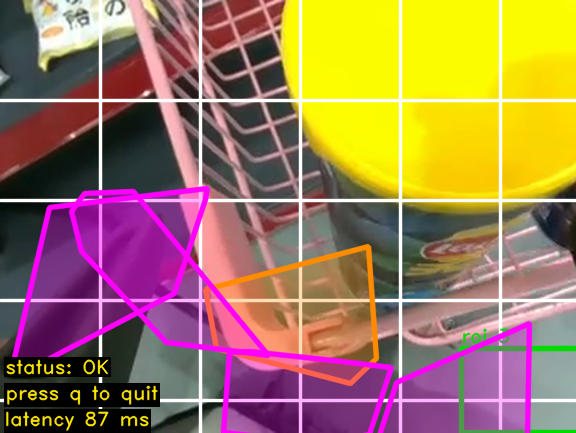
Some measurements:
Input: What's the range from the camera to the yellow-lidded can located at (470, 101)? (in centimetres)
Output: 9.6
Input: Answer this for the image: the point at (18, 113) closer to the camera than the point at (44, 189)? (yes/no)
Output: Yes.
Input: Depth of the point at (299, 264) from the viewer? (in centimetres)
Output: 94.8
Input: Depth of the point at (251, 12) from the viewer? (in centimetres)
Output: 45.6
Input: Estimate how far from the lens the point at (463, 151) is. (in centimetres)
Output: 9.4
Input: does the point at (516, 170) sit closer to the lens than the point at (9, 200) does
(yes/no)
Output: Yes.
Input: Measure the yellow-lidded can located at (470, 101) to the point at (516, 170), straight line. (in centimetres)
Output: 1.5
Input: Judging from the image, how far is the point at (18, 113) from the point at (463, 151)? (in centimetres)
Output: 53.7
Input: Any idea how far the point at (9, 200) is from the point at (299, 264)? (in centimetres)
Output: 56.4
